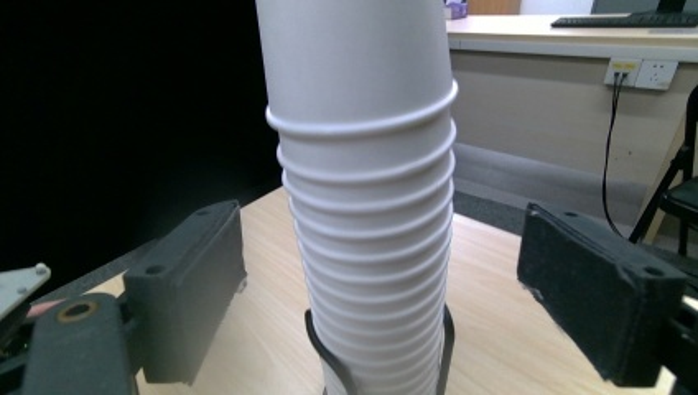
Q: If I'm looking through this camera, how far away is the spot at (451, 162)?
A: about 6.7 in
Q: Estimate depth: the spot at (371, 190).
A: about 5.8 in
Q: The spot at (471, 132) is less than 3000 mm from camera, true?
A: yes
